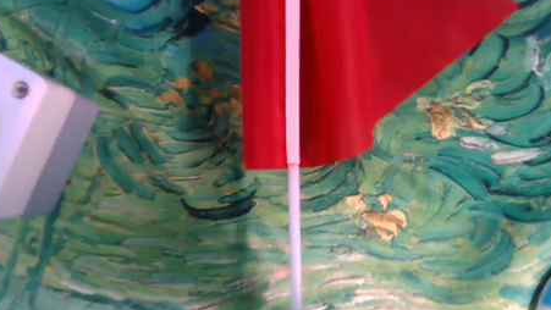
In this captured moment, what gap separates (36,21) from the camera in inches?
12.79

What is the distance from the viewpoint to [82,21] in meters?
0.325

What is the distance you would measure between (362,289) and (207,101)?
141mm

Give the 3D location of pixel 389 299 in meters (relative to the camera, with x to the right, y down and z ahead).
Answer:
(0.066, 0.084, 0.315)

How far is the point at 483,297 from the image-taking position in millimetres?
312

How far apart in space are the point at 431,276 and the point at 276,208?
0.099m

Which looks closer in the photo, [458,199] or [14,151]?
[14,151]

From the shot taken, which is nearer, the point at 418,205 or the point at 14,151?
the point at 14,151

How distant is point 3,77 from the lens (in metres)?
0.254

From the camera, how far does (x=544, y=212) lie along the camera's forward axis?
1.029 feet

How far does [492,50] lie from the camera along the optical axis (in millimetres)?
321

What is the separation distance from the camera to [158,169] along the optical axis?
32.1cm

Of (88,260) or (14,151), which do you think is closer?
(14,151)

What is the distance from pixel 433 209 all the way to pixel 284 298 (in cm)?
10.1

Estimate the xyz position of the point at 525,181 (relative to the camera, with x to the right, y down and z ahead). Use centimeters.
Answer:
(14.6, 1.5, 31.6)

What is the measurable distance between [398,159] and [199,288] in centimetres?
13.8

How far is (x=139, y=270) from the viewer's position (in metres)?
0.320

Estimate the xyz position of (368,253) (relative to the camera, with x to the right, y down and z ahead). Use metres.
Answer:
(0.054, 0.057, 0.317)

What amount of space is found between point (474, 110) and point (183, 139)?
169 mm

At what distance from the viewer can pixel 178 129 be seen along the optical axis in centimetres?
32.1
